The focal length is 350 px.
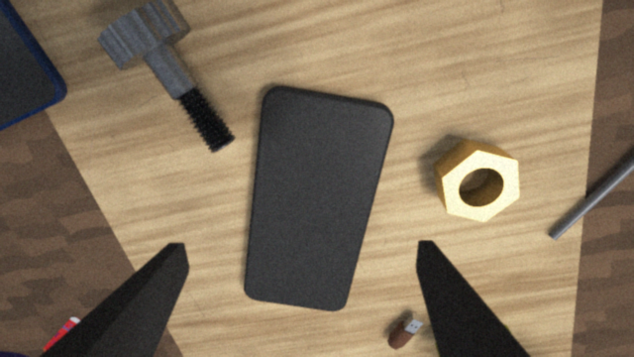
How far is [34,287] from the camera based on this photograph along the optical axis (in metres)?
0.260

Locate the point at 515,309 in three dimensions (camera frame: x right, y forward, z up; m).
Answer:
(0.142, 0.253, -0.094)

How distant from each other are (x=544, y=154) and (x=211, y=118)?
186mm

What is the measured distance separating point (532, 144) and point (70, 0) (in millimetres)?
257

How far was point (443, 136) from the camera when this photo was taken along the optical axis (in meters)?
0.201

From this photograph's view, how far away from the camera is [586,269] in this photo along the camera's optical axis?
0.238 metres

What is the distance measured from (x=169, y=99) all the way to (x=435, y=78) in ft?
0.476

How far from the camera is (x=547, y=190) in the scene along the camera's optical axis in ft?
0.699

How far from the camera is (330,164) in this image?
20.1cm

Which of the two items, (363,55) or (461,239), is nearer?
(363,55)

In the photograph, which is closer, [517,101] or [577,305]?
[517,101]

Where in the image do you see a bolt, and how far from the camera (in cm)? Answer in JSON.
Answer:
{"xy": [157, 49], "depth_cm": 16.1}

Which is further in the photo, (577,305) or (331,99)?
(577,305)

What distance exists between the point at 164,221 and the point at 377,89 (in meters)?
0.158

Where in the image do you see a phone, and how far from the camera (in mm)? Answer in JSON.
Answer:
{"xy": [313, 194], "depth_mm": 210}

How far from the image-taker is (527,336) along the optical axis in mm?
264

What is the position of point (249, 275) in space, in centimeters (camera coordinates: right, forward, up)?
(-4.6, 23.7, -6.5)

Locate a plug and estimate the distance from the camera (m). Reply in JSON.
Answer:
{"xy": [404, 331], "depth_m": 0.251}

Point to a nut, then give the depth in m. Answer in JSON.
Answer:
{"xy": [487, 191], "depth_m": 0.204}

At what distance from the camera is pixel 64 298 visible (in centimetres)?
26.4

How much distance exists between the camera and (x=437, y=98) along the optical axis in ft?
0.629
